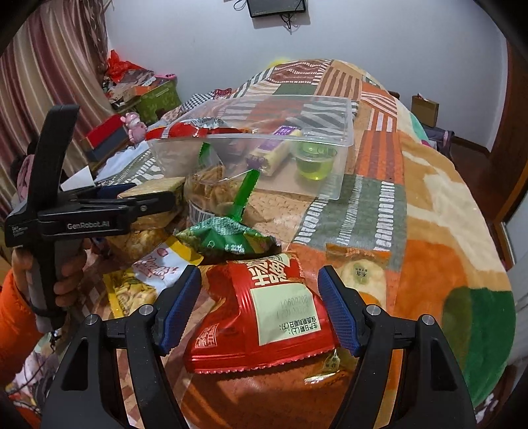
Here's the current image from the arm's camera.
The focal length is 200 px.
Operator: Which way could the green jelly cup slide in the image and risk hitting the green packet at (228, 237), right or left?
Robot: Left.
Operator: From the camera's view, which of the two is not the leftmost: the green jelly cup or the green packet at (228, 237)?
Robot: The green jelly cup.
